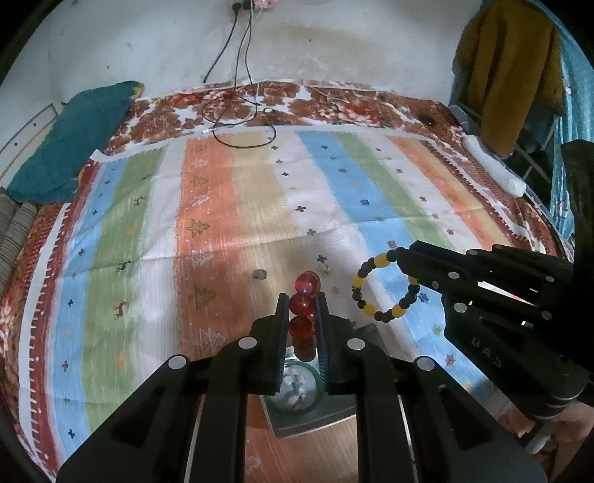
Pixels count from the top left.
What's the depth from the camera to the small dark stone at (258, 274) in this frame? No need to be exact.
33 centimeters
